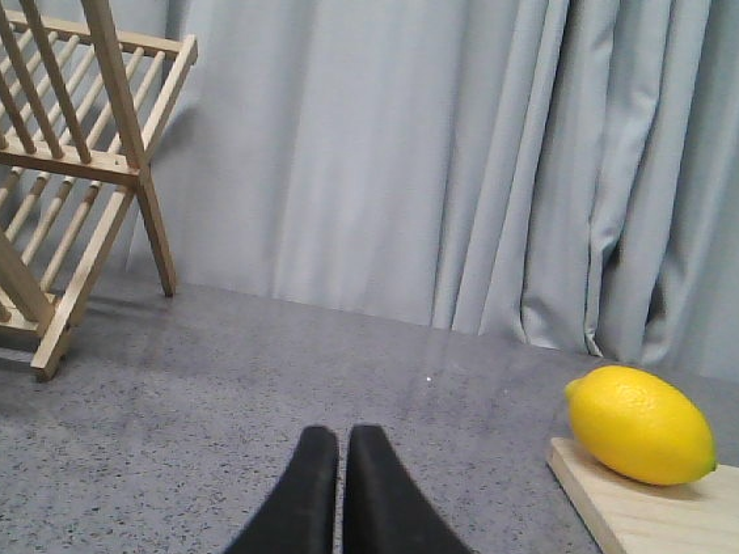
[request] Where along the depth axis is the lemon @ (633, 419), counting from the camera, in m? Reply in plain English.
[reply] The z-distance from the camera to the lemon @ (633, 419) is 0.384 meters.
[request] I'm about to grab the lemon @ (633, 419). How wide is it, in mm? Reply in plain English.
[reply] To fit around the lemon @ (633, 419), the fingers should spread 62 millimeters.
